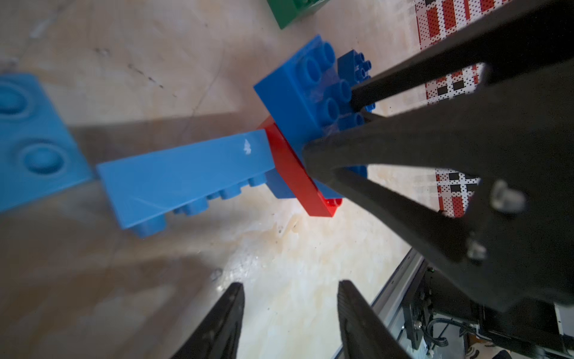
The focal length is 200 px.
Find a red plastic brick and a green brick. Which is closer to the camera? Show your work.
Red plastic brick: at (320, 207), depth ~ 11.5 cm
Green brick: at (290, 14), depth ~ 14.8 cm
Depths: 11.5 < 14.8
Closer: red plastic brick
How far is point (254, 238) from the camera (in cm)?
12.8
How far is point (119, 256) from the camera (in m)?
0.082
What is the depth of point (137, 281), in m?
0.086
